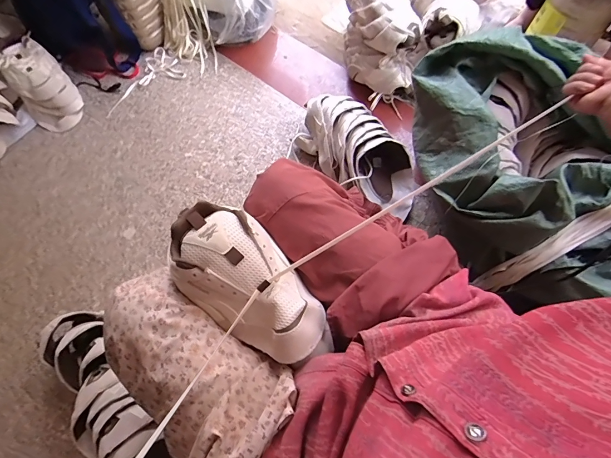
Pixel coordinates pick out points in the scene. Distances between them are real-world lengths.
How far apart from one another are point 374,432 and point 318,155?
0.796 meters

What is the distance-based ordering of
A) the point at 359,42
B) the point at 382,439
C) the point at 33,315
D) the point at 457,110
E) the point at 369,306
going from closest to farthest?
1. the point at 382,439
2. the point at 369,306
3. the point at 457,110
4. the point at 33,315
5. the point at 359,42

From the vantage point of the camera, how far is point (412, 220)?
36.11 inches

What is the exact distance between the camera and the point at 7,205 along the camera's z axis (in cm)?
101.4

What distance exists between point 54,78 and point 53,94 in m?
0.054

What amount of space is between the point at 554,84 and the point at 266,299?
635mm

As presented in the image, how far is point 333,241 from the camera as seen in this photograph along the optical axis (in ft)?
1.365

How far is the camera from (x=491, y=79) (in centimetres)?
64.0

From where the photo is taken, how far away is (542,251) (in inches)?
24.08

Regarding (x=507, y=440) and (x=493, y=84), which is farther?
(x=493, y=84)

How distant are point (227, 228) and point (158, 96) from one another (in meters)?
0.929

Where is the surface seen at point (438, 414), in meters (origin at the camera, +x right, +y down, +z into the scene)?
(0.091, 0.127, 0.229)

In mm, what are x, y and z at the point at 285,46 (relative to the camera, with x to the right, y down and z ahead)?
(-70, -644, 1207)

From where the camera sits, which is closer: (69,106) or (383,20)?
(383,20)

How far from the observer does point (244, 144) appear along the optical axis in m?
1.046

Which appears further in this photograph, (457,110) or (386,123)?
(386,123)

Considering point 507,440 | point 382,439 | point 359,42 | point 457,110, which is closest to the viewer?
point 507,440

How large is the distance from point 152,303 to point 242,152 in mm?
701

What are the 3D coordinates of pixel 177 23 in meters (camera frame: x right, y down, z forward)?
(-0.427, -0.688, 1.160)

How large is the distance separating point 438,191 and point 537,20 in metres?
1.039

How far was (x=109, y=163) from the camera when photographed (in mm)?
1048

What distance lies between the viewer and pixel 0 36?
3.720 ft

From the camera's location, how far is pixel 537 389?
8.63 inches
